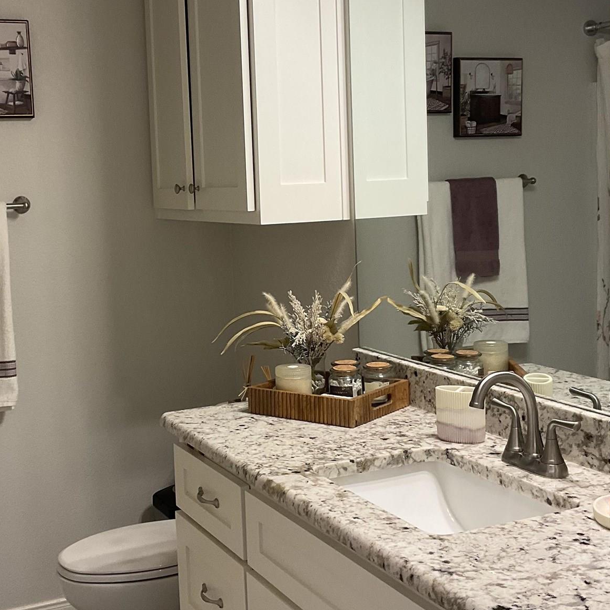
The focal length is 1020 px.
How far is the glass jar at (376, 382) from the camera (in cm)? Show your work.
Endpoints: (377, 360), (377, 406)
True size ~ 11.2 cm
Size in the image = 406 - 360 = 46 px
Distance = focal length * true size / size in the image = 1020 * 11.2 / 46 = 248.3 cm
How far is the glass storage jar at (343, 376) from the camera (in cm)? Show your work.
Endpoints: (345, 359), (345, 396)
True size ~ 8.8 cm
Size in the image = 396 - 359 = 37 px
Distance = focal length * true size / size in the image = 1020 * 8.8 / 37 = 242.6 cm
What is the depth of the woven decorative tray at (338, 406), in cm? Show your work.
Endpoints: (247, 406), (409, 401)
True size ~ 39.4 cm
Size in the image = sqrt((409 - 247)**2 + (406 - 401)**2) = 162 px
Distance = focal length * true size / size in the image = 1020 * 39.4 / 162 = 248.1 cm
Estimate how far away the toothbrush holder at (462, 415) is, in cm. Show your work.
Endpoints: (460, 385), (460, 443)
True size ~ 12.1 cm
Size in the image = 443 - 385 = 58 px
Distance = focal length * true size / size in the image = 1020 * 12.1 / 58 = 212.8 cm
